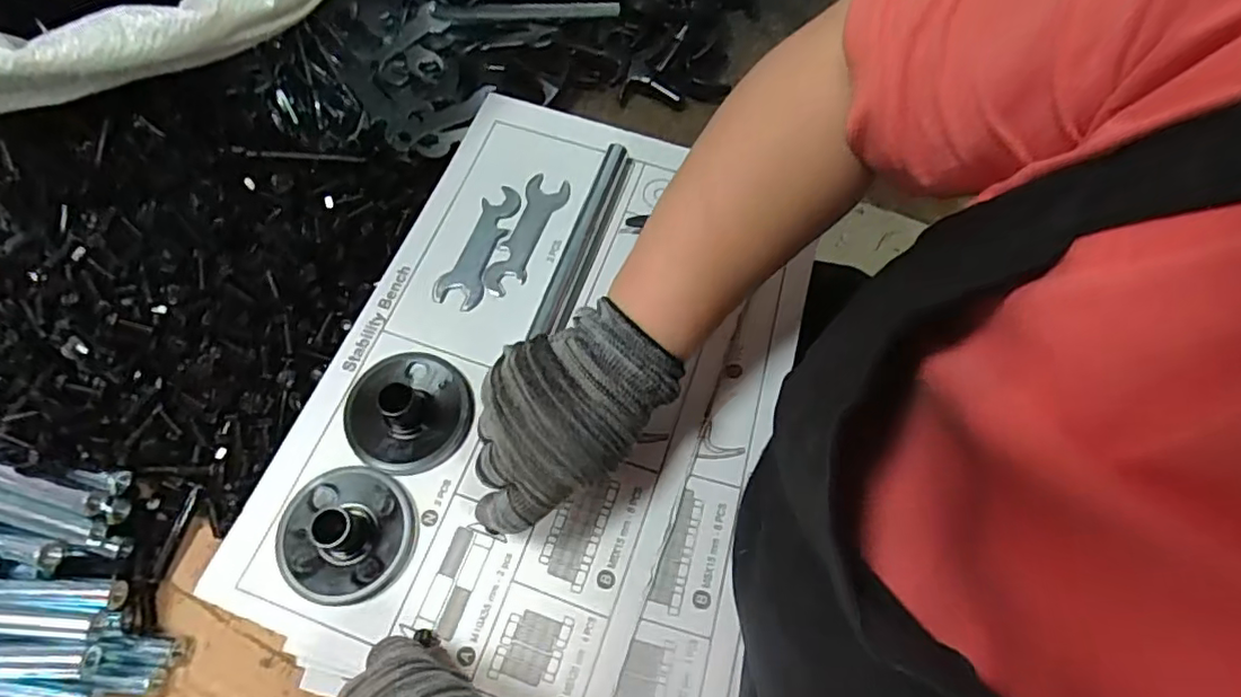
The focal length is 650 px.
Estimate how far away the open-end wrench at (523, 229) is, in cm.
43.1
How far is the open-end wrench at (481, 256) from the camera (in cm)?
42.7
